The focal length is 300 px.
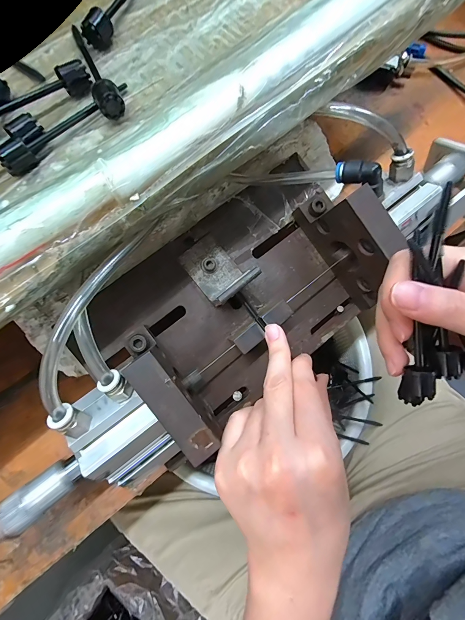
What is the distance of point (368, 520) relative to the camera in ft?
1.069

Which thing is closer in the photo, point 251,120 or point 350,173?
point 251,120

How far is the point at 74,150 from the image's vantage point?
172 millimetres

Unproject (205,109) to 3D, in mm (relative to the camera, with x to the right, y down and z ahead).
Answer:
(-15, -109, 163)

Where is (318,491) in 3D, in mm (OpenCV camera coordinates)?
(41, 88, 145)

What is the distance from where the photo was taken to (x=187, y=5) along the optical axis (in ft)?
0.672

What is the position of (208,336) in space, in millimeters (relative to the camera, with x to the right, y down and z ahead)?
(-20, 22, 248)

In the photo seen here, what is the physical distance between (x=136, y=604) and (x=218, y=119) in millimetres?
622

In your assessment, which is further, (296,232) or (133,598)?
(133,598)

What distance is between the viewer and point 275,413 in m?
0.167

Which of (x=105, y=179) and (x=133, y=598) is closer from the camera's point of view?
(x=105, y=179)

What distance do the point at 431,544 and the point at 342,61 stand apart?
15.17 inches

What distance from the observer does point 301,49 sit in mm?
176

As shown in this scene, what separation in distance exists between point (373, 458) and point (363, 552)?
11.6 centimetres

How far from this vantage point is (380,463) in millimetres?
387

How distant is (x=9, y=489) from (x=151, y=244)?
238 mm

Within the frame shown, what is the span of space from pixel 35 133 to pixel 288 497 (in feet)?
0.778

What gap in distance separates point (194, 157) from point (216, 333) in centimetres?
13.3

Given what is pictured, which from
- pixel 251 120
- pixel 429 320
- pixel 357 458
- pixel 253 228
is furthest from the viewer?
pixel 357 458

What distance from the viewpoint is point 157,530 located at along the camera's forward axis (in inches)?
14.83

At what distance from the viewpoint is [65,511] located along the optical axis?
9.78 inches

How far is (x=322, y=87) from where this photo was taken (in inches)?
7.38

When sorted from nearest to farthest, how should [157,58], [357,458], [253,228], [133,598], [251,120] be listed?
1. [251,120]
2. [157,58]
3. [253,228]
4. [357,458]
5. [133,598]
